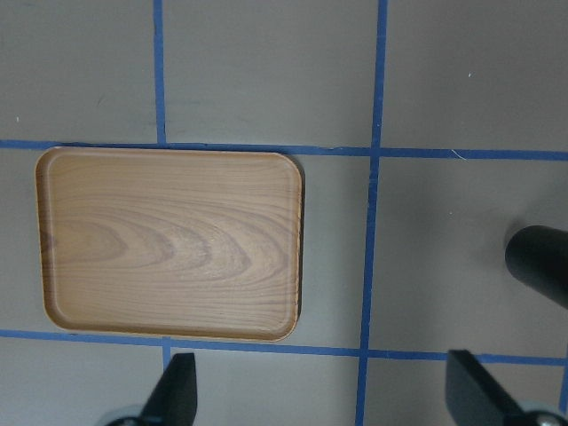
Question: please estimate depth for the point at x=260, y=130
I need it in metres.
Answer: Seen from the camera, the point at x=260, y=130 lies at a depth of 0.463 m.

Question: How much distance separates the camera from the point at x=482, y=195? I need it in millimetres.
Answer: The depth of the point at x=482, y=195 is 460 mm.

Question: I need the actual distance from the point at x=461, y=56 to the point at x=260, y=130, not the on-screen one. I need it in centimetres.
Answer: Straight-line distance, the point at x=461, y=56 to the point at x=260, y=130: 23.0 cm.

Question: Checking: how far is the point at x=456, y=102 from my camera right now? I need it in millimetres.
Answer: The point at x=456, y=102 sits 447 mm from the camera.

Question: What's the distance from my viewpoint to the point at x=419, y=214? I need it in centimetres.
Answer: In camera coordinates, the point at x=419, y=214 has a depth of 46.8 cm.

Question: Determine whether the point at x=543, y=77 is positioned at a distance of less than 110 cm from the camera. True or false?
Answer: true

